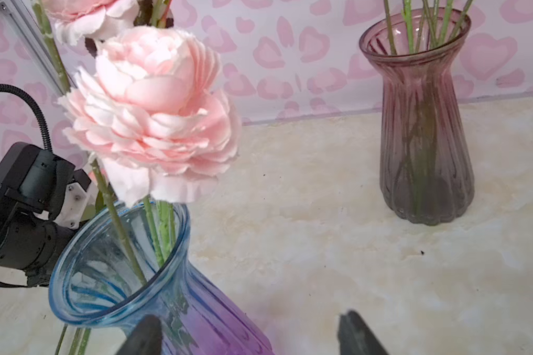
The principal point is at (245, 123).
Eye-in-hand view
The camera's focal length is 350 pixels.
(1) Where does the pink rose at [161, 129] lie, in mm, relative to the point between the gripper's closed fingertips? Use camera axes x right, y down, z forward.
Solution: (-31, -52, 37)
